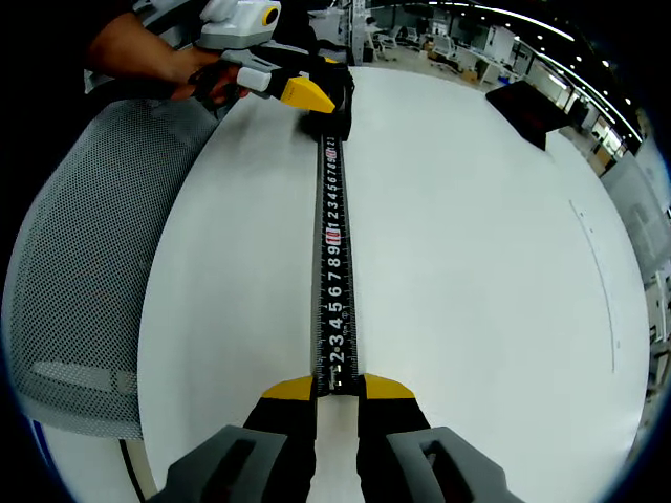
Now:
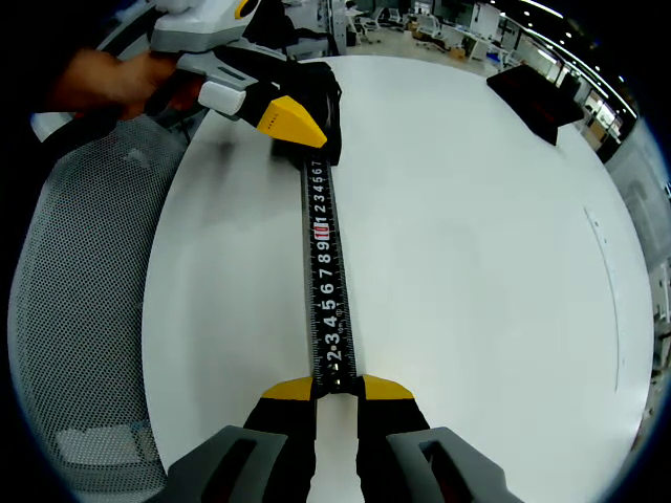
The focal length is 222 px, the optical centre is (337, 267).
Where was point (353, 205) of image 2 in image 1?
[356, 164]
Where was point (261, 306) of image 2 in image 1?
[273, 227]
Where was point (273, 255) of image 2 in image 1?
[288, 192]
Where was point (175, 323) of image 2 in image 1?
[189, 244]
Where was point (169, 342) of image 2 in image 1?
[179, 261]
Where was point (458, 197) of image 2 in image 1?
[443, 167]
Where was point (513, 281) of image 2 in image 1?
[493, 232]
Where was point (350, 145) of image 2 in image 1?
[357, 127]
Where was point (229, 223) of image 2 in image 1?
[252, 172]
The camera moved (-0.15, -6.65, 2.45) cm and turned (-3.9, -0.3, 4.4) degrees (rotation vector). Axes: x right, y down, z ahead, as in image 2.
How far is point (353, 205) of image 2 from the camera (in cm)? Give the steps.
In image 1: (356, 164)
Lens distortion: too large to triangulate
Depth ≈ 16.8 cm
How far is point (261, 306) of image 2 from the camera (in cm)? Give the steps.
In image 1: (273, 227)
Lens distortion: small
With the camera's turn undone = (273, 227) rotated by (3.9, 0.3, -4.4) degrees = (270, 216)
Parallax in y = 216 − 306 = -90 px
Pixels from centre = 216 − 267 = -51 px
Depth = (focal length × move down − pixels from centre × move ahead) / parallax = (222 × (-6.65) − (-51) × 2.45) / (-90) = (-1476.3 − (-124.95)) / (-90) = -1351.35 / (-90) = 15.0 cm
